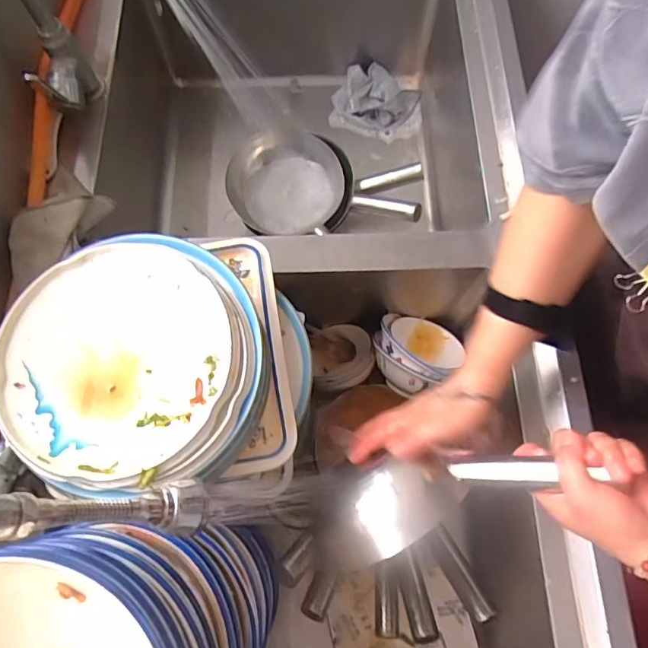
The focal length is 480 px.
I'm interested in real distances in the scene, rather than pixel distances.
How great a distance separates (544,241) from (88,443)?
41.9 cm

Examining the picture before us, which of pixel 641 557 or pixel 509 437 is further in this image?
pixel 509 437

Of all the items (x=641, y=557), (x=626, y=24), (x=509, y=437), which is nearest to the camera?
(x=626, y=24)

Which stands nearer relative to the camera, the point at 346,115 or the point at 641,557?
the point at 641,557

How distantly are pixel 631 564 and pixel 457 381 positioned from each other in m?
0.193

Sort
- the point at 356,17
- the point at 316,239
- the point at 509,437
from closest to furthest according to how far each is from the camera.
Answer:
the point at 509,437, the point at 316,239, the point at 356,17

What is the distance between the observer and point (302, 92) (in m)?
0.953

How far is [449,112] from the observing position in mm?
955

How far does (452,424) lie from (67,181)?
21.68 inches

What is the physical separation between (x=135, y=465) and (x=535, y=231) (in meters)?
0.381

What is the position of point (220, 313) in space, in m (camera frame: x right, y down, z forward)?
(-0.095, -0.009, 0.440)

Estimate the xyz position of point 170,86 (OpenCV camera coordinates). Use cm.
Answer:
(-29.4, -45.4, 92.2)

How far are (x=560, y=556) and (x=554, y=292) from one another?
0.274 meters

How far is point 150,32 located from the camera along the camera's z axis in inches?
31.11

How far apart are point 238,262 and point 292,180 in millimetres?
370

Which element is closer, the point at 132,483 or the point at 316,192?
the point at 132,483

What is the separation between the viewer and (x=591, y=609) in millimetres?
487

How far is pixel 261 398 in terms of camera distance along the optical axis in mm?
447

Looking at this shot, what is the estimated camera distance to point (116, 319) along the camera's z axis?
452mm

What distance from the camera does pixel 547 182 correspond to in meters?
0.359

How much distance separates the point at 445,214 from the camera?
2.761 feet

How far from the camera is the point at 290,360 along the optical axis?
0.524 meters

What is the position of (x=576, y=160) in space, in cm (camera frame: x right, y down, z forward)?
(16.8, -10.9, 32.9)
